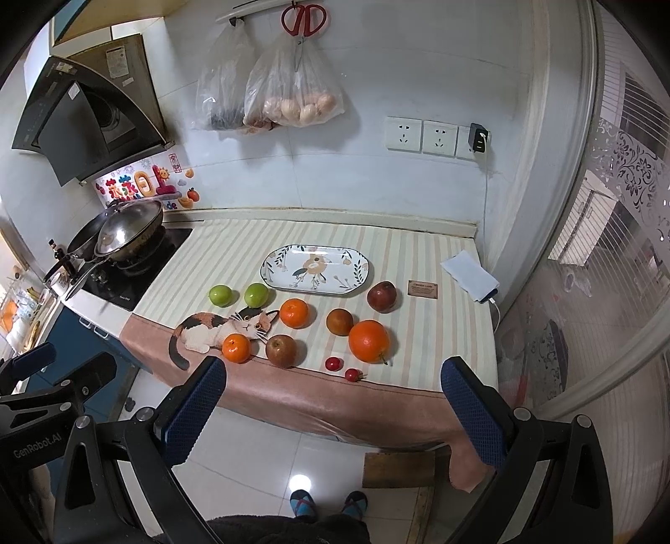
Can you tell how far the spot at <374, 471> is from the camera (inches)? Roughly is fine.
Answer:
approx. 30 inches
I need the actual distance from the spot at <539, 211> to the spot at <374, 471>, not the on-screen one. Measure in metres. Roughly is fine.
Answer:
approx. 0.99 metres
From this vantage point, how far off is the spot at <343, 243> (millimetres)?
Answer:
approx. 748 millimetres
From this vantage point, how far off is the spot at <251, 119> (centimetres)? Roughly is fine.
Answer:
approx. 49 centimetres
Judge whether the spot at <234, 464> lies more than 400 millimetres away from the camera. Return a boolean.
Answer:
true
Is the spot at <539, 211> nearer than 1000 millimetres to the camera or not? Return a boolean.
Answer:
true
